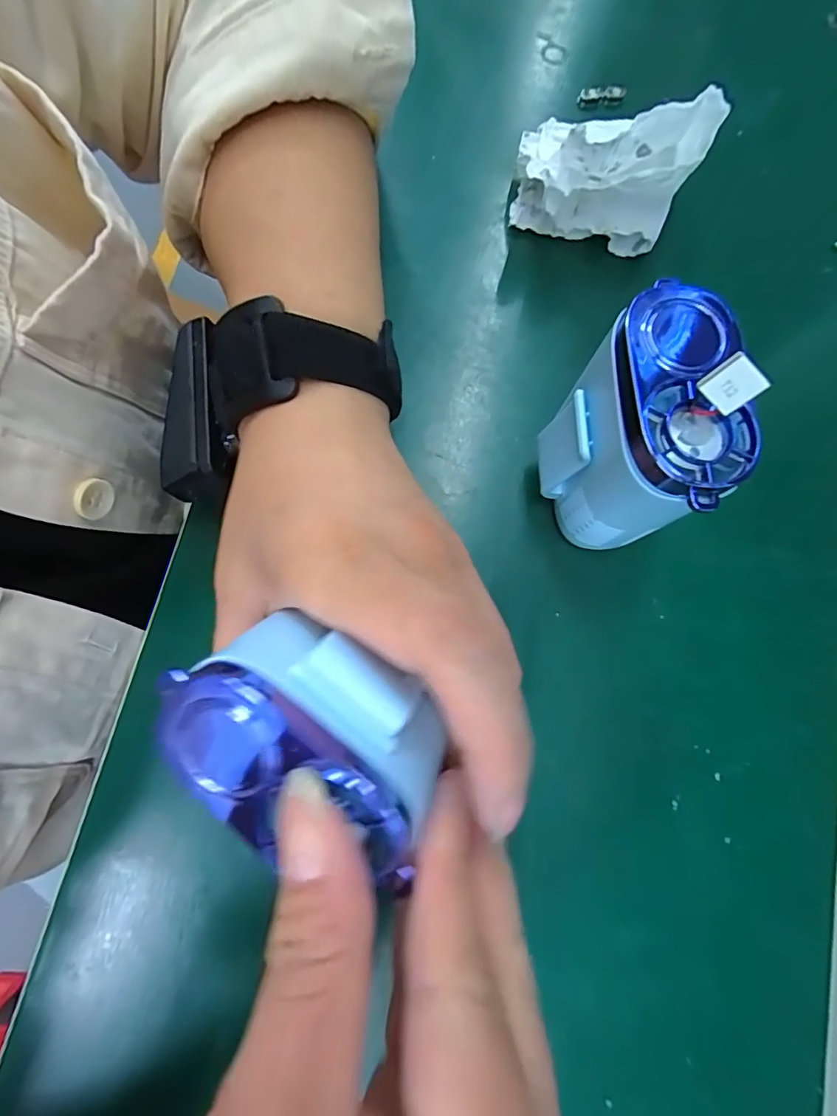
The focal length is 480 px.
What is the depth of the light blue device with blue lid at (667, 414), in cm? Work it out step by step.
Endpoints: (730, 310), (574, 546)
Actual span: about 10.3 cm
Span in the image = sqrt((730 - 574)^2 + (546 - 310)^2) = 283 px
Depth = focal length * actual span / span in the image = 480 * 10.3 / 283 = 17.5 cm
